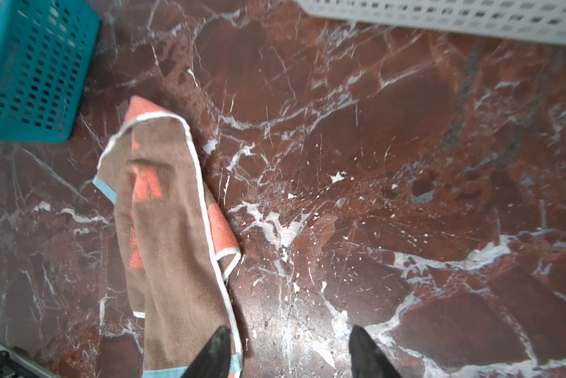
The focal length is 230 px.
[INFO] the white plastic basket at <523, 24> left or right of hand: right
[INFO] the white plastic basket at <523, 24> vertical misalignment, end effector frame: up: 12.1 cm
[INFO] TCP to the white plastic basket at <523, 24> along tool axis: 13.2 cm
